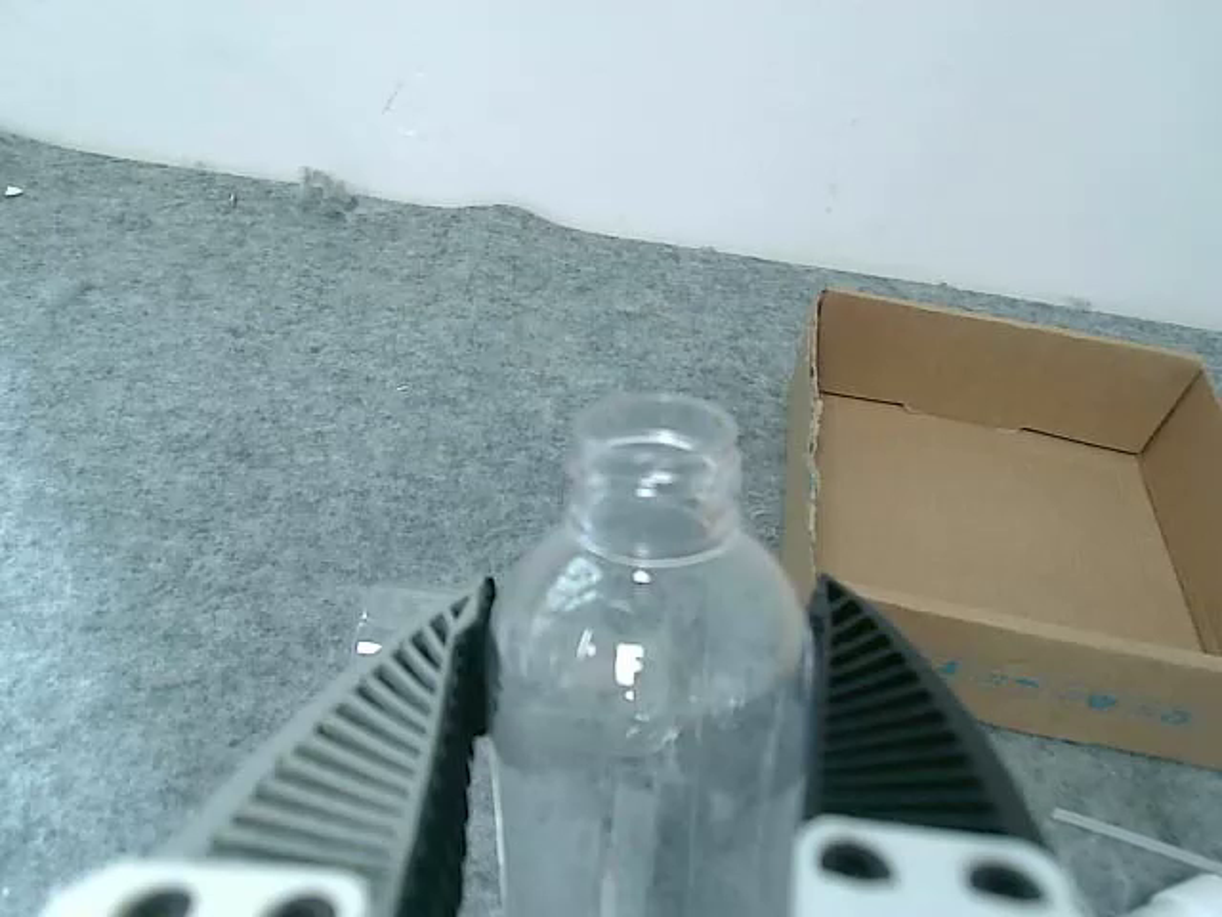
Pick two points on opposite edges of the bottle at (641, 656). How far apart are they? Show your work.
True span ~ 4.2 cm
Opposite edges: (491, 656), (810, 656)
Span in pixels = 810 - 491 = 319 px
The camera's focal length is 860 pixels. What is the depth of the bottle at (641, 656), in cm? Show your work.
Distance = focal length * true span / span in pixels = 860 * 4.2 / 319 = 11.3 cm
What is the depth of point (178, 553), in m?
0.31
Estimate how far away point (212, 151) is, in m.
0.52
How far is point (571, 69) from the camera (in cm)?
47.2
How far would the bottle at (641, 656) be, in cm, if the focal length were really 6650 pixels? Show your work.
Distance = focal length * true span / span in pixels = 6650 * 4.2 / 319 = 87.6 cm
